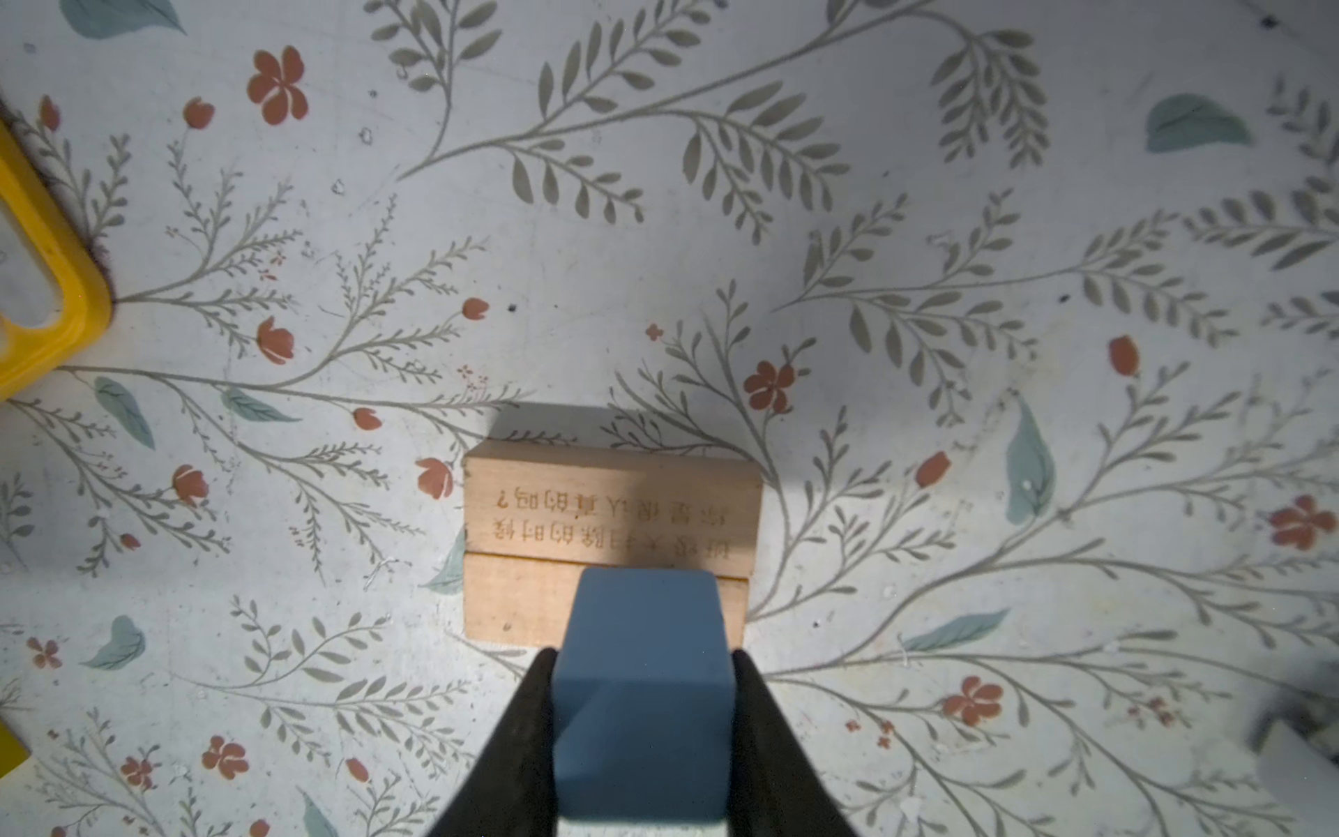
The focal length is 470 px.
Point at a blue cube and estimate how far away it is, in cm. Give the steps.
Location: (644, 675)
Edges: (551, 692), (734, 698)
Size in pixels = sqrt((734 - 551)^2 + (698 - 692)^2) = 183 px
True size: about 3.0 cm
Depth = focal length * true size / size in pixels = 470 * 3.0 / 183 = 7.7 cm
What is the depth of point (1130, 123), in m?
0.105
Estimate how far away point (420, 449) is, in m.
0.134
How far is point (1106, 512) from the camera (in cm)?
12.2
